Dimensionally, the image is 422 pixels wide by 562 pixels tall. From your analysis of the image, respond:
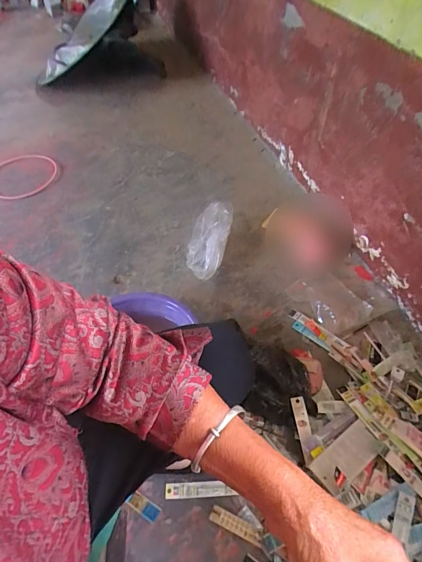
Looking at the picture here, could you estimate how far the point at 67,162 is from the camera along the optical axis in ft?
4.289

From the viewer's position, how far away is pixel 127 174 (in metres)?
1.255

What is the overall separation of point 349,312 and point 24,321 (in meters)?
0.838

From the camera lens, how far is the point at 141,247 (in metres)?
1.081

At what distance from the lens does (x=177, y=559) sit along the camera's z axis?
1.994 ft

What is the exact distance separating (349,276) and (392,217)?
0.648 feet

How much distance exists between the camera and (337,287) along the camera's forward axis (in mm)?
972

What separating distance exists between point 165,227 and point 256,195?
1.226 ft

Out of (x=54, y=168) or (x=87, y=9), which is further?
(x=87, y=9)

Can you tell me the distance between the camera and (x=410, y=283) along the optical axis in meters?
0.879

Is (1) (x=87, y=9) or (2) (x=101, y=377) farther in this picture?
(1) (x=87, y=9)

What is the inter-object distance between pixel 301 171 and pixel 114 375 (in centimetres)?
113.8

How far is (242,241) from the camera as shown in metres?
1.082

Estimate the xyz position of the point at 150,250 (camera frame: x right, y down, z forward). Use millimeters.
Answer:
(-185, -95, 1072)

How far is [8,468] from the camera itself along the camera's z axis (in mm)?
209

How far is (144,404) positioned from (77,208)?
1.051 metres

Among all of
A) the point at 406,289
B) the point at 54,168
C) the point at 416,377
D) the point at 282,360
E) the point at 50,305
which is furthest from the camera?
the point at 54,168

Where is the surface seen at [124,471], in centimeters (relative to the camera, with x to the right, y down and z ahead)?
(-9.2, 20.4, 37.5)

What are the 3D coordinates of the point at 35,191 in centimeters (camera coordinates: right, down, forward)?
(-62.7, -32.0, 124.8)

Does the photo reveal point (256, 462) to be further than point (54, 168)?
No

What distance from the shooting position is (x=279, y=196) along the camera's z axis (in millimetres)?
1262

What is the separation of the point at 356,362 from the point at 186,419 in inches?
26.04

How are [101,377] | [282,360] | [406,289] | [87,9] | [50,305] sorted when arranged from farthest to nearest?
1. [87,9]
2. [406,289]
3. [282,360]
4. [101,377]
5. [50,305]
